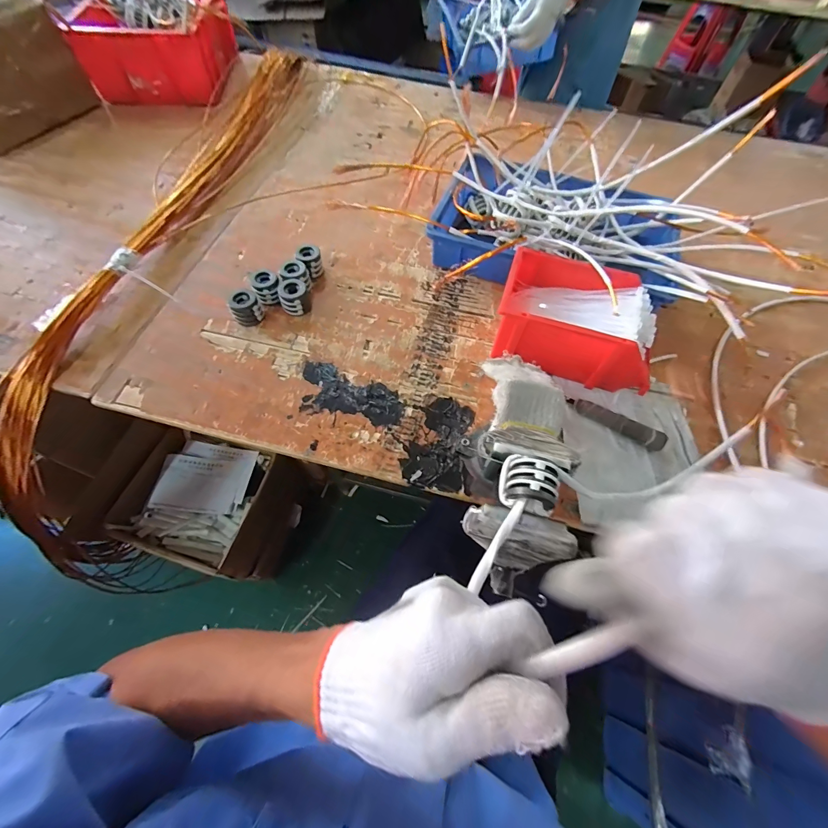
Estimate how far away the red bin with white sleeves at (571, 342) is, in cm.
58.5
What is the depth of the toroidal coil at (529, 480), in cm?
36.0
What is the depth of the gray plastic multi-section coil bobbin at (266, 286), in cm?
63.0
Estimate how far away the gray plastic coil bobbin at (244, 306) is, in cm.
60.7
